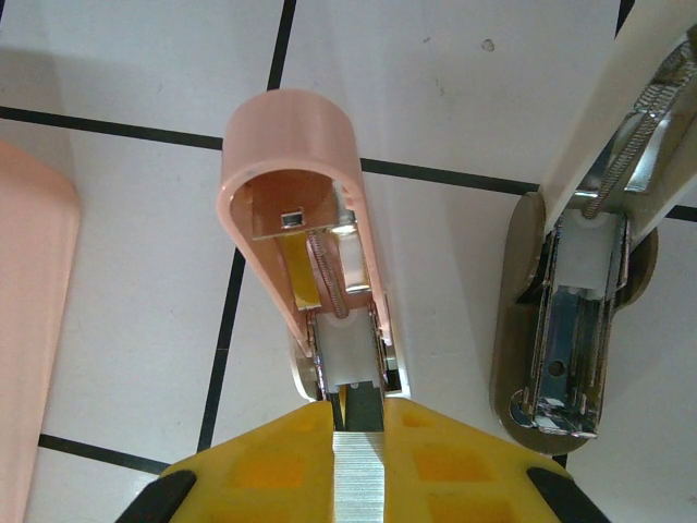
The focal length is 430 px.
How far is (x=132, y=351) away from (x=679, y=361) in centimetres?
15.8

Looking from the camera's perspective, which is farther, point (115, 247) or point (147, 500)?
point (115, 247)

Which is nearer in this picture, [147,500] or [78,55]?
[147,500]

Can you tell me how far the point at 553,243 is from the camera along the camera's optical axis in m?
0.100

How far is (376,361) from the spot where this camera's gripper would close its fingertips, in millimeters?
17

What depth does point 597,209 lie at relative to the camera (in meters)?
0.098

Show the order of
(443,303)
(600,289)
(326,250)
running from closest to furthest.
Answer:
(326,250) → (600,289) → (443,303)

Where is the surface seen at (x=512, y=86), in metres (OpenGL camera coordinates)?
(0.048, 0.053, -0.126)

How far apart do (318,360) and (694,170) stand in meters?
0.085

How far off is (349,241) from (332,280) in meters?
0.011

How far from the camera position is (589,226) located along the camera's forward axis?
3.95 inches

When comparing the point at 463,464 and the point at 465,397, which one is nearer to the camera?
the point at 463,464

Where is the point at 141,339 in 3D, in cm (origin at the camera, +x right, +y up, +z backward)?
(-6.4, -2.3, -13.2)

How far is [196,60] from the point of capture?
5.37 inches

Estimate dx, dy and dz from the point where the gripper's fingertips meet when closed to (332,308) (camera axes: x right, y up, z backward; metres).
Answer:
(-0.006, 0.025, -0.004)

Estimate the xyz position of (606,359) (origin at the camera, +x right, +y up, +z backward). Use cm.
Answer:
(6.1, -2.2, -10.1)

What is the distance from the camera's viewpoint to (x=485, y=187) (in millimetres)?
125

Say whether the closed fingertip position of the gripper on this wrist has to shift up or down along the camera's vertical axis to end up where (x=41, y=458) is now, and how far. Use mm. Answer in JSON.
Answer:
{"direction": "down", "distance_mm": 25}

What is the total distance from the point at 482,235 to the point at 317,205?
0.071 metres

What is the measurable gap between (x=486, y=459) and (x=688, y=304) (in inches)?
3.57

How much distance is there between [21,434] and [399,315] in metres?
0.115

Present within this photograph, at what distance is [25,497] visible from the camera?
0.430ft

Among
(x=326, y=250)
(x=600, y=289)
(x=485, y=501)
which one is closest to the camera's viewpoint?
(x=485, y=501)

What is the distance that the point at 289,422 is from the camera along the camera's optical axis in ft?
0.262

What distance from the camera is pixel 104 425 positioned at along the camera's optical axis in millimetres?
131

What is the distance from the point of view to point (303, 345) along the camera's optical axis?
0.099 meters

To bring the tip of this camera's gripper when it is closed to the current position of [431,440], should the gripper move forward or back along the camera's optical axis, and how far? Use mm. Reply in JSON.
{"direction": "back", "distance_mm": 21}
